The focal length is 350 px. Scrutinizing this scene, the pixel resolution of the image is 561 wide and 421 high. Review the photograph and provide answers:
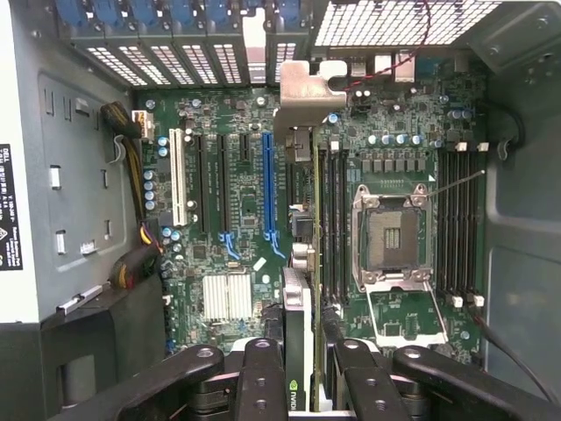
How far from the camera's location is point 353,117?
31.8 centimetres

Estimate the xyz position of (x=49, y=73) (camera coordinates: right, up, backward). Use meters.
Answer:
(-0.132, 0.081, -0.196)

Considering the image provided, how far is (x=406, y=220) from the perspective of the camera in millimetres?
325

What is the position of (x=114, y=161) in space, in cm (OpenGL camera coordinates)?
(-13.1, 4.2, -27.2)

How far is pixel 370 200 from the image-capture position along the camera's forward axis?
32.0 cm

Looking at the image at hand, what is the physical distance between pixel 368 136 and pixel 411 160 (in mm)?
46

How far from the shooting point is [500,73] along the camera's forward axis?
268 millimetres

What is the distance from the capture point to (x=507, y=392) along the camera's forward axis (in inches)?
3.15

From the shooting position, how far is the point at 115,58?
0.767 feet

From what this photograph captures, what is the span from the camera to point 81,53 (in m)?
0.222

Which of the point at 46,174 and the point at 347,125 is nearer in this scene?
the point at 46,174

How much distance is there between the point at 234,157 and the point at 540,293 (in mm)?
275

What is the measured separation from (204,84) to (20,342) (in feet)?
0.754

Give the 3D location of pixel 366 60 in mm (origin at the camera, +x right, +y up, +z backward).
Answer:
(76, 135, -301)

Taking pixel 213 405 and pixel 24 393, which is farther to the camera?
pixel 24 393

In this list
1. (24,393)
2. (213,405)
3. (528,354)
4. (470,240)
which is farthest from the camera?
(470,240)

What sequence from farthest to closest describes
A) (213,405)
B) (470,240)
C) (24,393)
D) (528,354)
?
(470,240), (528,354), (24,393), (213,405)

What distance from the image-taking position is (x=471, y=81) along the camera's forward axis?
12.56 inches

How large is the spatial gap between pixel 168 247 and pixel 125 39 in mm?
179

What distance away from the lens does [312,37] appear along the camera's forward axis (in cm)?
25.5

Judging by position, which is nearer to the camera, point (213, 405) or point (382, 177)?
point (213, 405)

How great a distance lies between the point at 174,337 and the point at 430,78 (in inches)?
13.45
